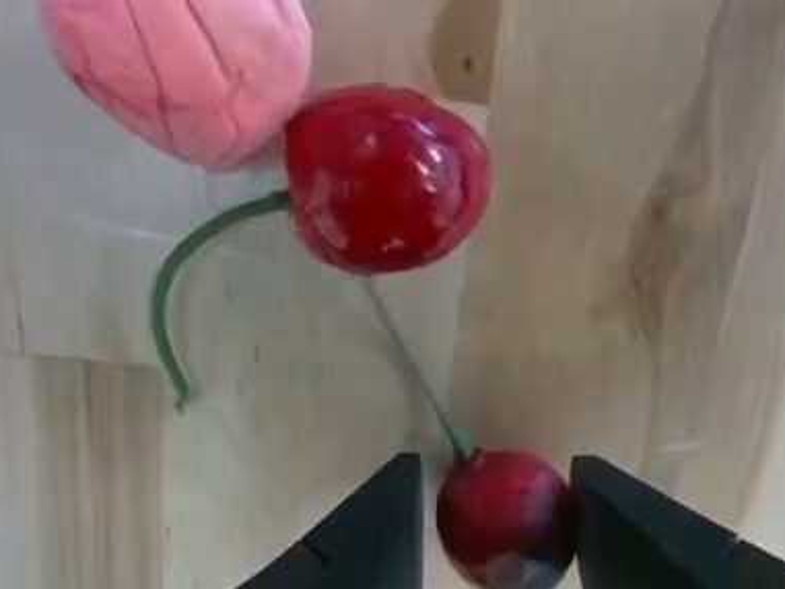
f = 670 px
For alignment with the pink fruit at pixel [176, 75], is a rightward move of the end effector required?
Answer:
No
